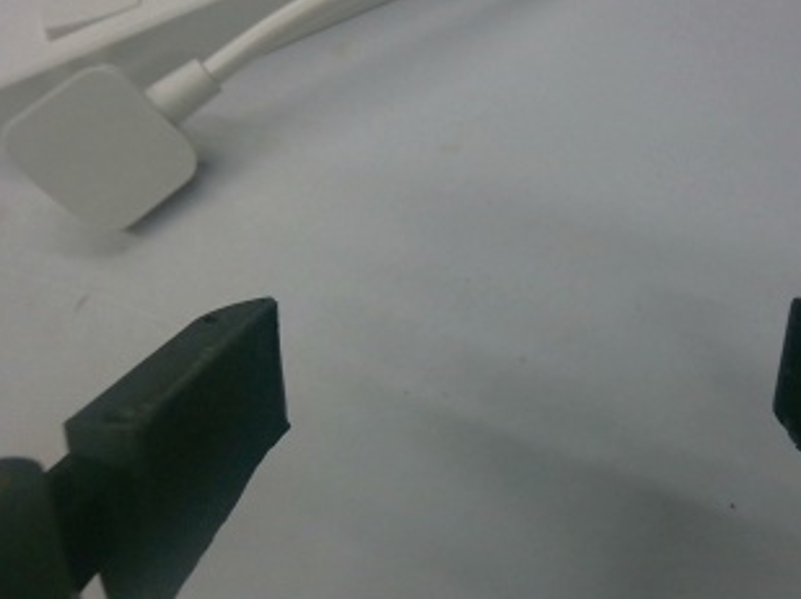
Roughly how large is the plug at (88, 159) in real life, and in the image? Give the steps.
True span ≈ 3.6 cm
Edge pixels: (52, 196), (149, 99)
Apparent span = sqrt((149 - 52)^2 + (196 - 99)^2) = 137 px
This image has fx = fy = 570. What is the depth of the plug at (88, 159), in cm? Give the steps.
Depth = focal length * true span / apparent span = 570 * 3.6 / 137 = 15.0 cm
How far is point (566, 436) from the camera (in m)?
0.133
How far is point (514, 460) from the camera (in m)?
0.132
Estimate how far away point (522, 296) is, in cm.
14.7
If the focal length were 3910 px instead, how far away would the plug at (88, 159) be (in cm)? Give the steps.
Depth = focal length * true span / apparent span = 3910 * 3.6 / 137 = 102.7 cm
